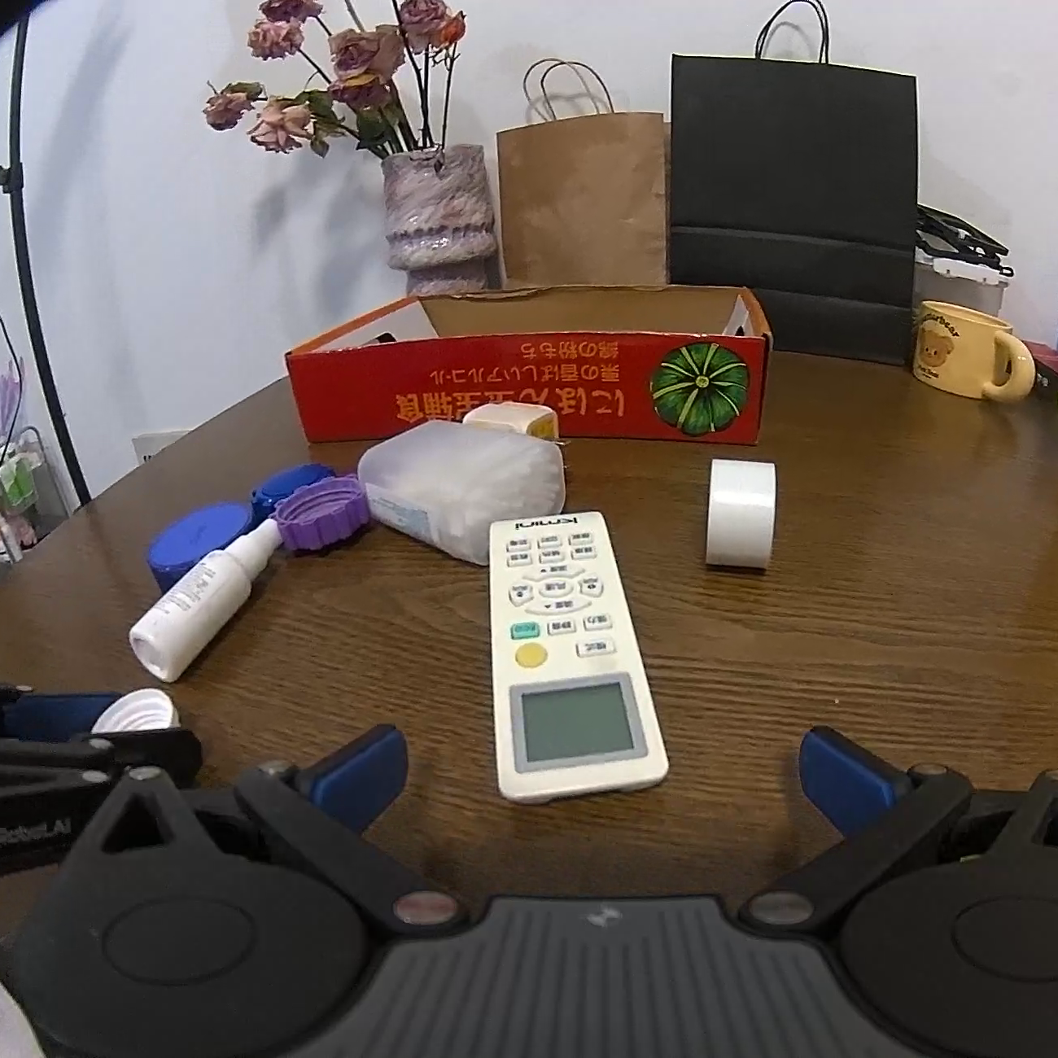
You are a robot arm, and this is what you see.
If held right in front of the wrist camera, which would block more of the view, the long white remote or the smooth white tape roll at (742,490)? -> The long white remote.
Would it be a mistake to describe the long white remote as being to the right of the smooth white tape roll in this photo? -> Yes.
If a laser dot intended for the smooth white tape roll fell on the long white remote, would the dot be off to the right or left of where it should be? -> Left.
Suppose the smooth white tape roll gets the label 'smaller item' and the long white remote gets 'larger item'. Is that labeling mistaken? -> No.
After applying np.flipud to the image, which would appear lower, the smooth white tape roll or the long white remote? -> The smooth white tape roll.
